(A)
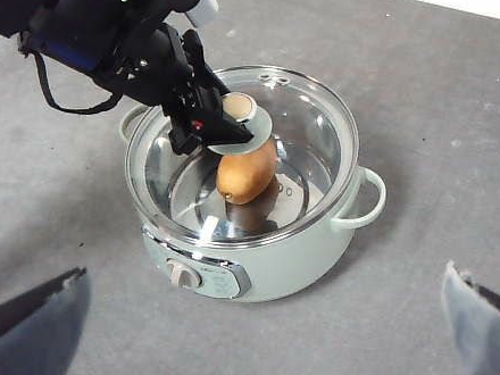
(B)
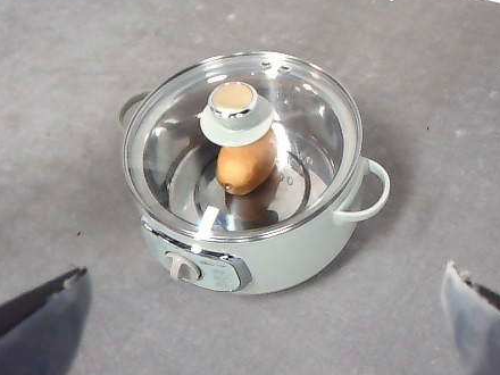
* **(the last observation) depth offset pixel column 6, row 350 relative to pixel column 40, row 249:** -0.53 meters
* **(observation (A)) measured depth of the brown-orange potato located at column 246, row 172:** 0.55 meters
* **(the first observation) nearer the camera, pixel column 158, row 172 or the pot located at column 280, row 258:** the pot located at column 280, row 258
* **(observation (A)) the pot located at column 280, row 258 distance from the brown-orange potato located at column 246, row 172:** 0.11 meters
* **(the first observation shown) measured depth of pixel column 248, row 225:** 0.59 meters
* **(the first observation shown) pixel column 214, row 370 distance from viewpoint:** 0.53 meters
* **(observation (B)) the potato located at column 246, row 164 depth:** 0.53 meters
